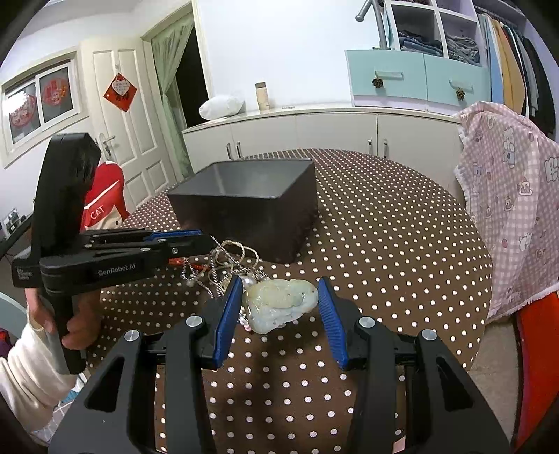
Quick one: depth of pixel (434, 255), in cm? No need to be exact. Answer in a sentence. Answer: Pixel (434, 255) has a depth from the camera of 16 cm.
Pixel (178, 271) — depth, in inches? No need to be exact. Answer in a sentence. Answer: Relative to the camera, pixel (178, 271) sits at a depth of 8 in.
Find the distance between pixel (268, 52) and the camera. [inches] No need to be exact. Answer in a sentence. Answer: In this image, the depth of pixel (268, 52) is roughly 44 in.
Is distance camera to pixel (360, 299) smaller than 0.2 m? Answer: yep
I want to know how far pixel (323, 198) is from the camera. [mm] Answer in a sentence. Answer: From the lens, pixel (323, 198) is about 285 mm away.
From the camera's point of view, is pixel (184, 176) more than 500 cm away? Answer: nope
